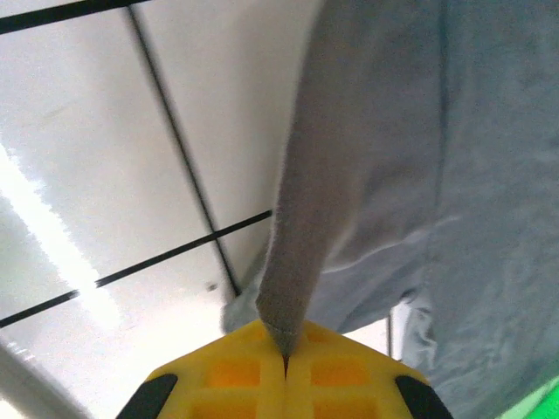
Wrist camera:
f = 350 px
> What's the z-distance of the surface at [66, 312] from the camera? A rough figure will do. Tell me briefly.
Close to 154 mm.
> Depth of the surface at [316, 89] from the viewer? A rough figure will do. Answer in a sentence.
I'd estimate 152 mm.
> What's the camera depth reading for the surface at [451, 264]? A rough figure will do. Tell me briefly.
Depth: 257 mm.
> What is the range offset of the surface at [405, 44] behind the surface at [175, 101]? A rough figure will do. Answer in a sentence.
The gap is 32 mm.
> Please tell me the depth of the surface at [366, 78] as seen from the camera. A rough figure will do. Tell me briefly.
Depth: 161 mm.
> Camera distance of the surface at [518, 364]? A rough figure will do. Answer in a sentence.
I'd say 419 mm.
> how far between the surface at [175, 101] and the surface at [66, 312]
A rough figure will do. Tell me briefly.
106 mm
